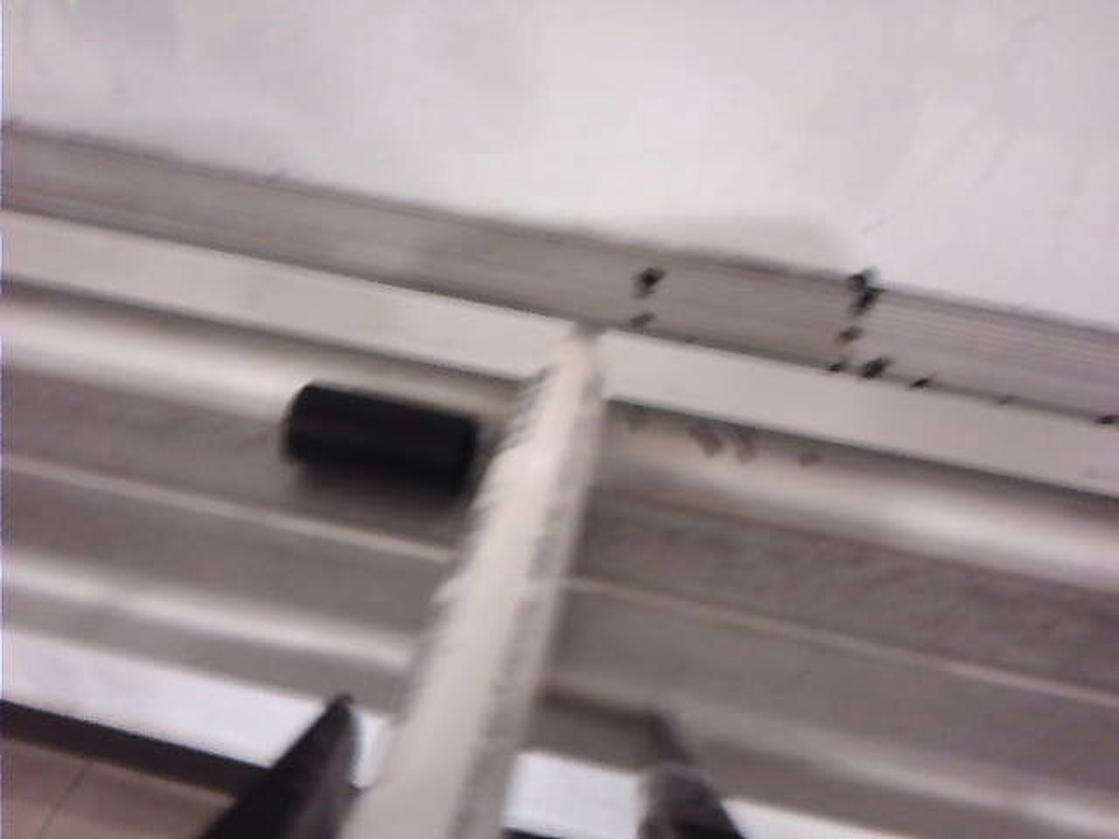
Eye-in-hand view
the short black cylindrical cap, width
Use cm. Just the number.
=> 1.6
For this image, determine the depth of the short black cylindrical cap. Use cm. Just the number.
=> 13.9
